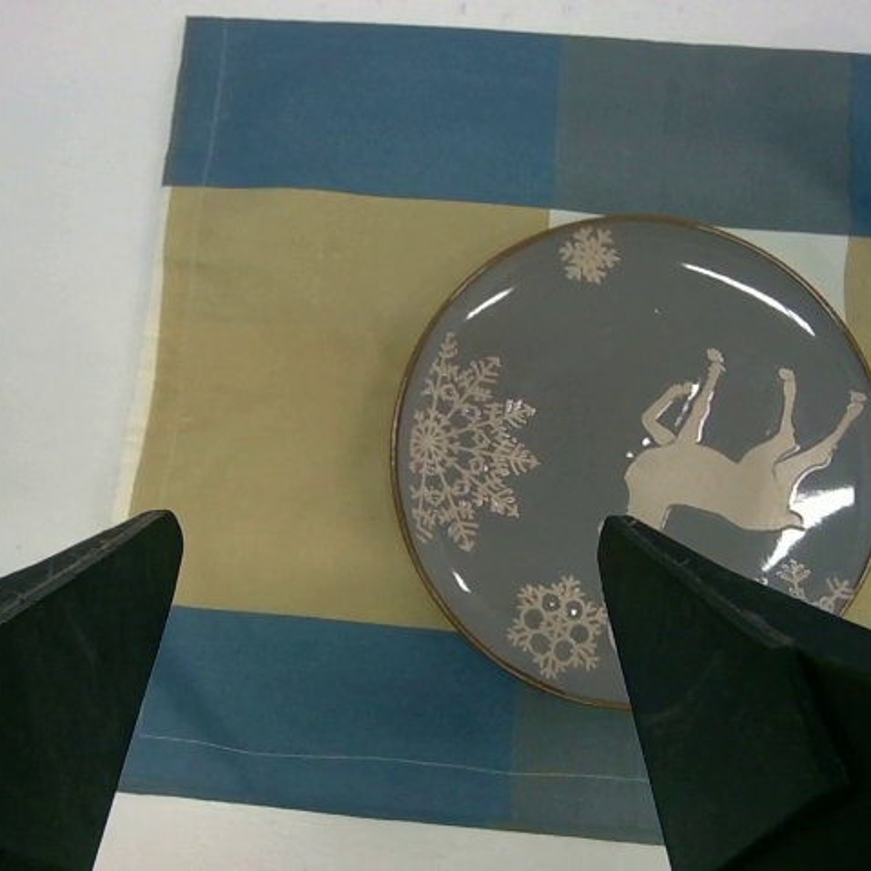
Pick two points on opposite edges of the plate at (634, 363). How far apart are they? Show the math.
Real span ≈ 21.2 cm
Edge pixels: (409, 546), (857, 350)
Span in pixels = sqrt((857 - 409)^2 + (546 - 350)^2) = 489 px
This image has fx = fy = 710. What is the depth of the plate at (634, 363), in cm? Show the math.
Distance from the camera = focal length * real span / span in pixels = 710 * 21.2 / 489 = 30.8 cm
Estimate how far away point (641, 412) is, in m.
0.317
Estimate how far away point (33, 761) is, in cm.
9.4
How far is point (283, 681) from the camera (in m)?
0.313
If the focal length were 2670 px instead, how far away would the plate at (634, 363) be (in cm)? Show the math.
Distance from the camera = focal length * real span / span in pixels = 2670 * 21.2 / 489 = 115.8 cm
